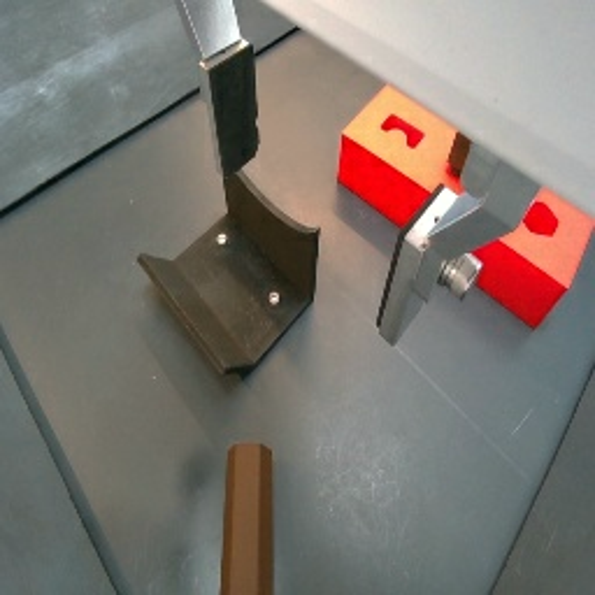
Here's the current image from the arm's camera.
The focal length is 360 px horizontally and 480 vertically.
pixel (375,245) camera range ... 14.8 inches
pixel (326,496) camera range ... 10.6 inches
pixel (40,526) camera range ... 9.2 inches
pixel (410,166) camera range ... 13.9 inches
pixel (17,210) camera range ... 15.4 inches
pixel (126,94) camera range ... 17.3 inches
